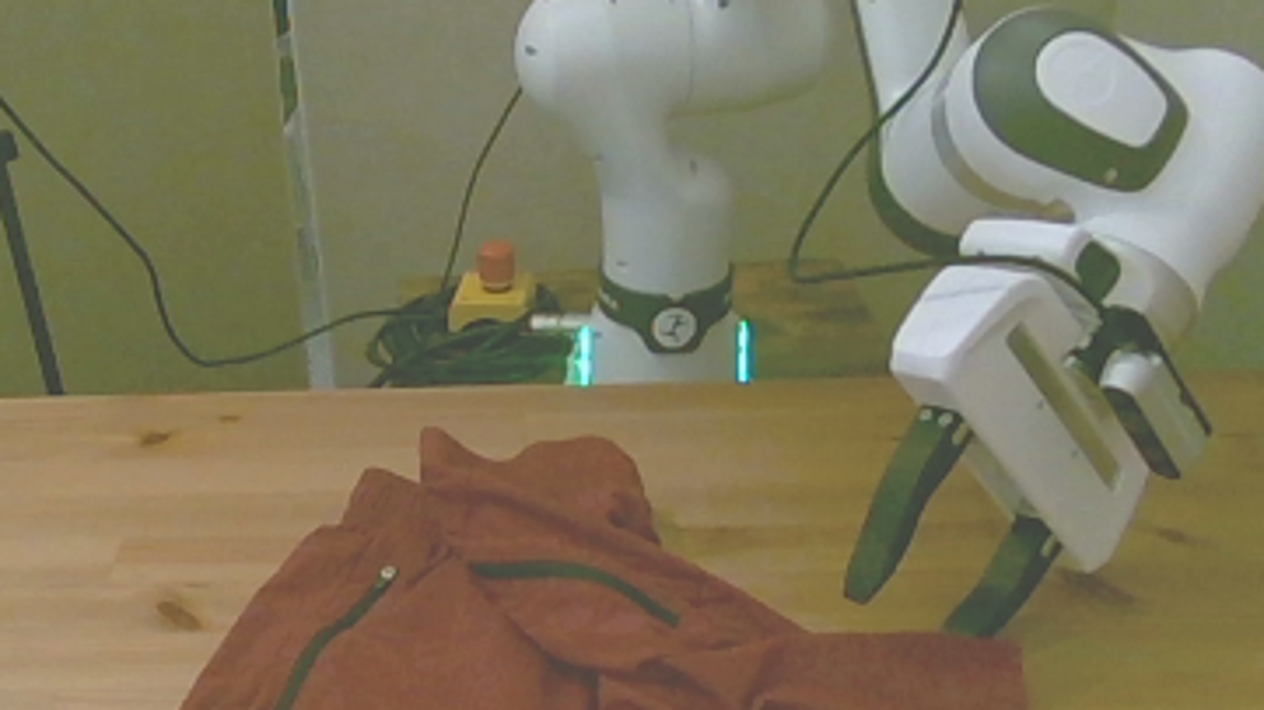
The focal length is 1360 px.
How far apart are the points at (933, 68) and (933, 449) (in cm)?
27.4
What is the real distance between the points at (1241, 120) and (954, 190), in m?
0.14
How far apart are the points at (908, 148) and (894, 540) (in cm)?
24.2
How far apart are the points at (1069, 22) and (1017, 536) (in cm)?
25.9
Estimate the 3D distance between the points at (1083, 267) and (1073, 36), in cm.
12.0
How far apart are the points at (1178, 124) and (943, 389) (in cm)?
18.2
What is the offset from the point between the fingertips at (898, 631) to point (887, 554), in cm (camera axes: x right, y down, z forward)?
-1.6, -4.0, -3.4
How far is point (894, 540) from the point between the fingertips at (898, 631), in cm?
5.9
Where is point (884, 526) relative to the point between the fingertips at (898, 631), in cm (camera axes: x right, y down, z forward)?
-1.5, -5.3, -2.6
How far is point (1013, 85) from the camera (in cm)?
66.5
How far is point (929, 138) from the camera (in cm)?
72.7
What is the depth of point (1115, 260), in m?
0.65
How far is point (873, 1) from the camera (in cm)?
79.4
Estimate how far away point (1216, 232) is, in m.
0.68
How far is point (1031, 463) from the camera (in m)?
0.68
